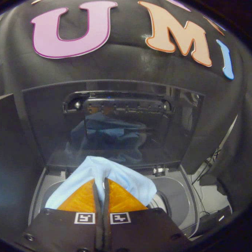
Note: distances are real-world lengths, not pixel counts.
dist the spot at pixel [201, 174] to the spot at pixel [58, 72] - 62.3 in
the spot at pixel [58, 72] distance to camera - 12.0 in
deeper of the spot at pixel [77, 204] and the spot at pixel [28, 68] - The spot at pixel [28, 68]
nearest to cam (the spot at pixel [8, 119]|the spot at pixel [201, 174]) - The spot at pixel [8, 119]
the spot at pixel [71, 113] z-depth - 7.3 in
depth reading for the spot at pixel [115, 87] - 6.9 in
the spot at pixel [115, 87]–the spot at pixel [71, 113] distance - 3.5 in
